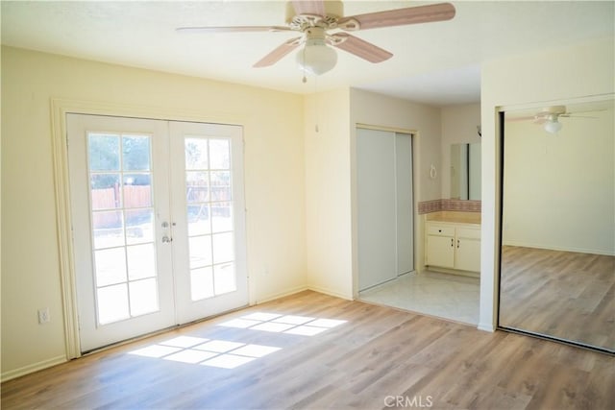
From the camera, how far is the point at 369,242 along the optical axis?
197 inches

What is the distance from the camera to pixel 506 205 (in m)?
3.71

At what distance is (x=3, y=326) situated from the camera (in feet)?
9.71

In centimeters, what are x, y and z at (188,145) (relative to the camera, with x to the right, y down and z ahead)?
(-118, -59, 397)

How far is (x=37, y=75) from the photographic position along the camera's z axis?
3076 millimetres

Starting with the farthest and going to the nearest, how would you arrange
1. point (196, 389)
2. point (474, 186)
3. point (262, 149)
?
point (474, 186) → point (262, 149) → point (196, 389)

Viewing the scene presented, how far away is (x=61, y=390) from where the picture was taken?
283cm

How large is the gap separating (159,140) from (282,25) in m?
1.76

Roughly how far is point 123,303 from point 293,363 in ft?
5.39

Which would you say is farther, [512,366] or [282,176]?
[282,176]

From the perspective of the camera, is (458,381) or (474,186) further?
(474,186)

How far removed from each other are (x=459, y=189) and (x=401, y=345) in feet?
10.3

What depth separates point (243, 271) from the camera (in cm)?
446

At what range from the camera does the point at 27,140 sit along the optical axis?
3045mm

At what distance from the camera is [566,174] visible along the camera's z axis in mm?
3623

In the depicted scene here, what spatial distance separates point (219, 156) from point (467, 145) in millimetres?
3611

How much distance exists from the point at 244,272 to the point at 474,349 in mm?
2430

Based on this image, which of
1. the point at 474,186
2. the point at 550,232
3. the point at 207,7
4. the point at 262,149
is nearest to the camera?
the point at 207,7

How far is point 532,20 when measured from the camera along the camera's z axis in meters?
2.64

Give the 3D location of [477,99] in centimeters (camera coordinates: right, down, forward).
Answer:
(224, -140, 529)

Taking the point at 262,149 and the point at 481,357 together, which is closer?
the point at 481,357

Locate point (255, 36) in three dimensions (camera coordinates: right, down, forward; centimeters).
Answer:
(-37, -119, 283)

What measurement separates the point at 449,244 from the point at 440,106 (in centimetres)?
201
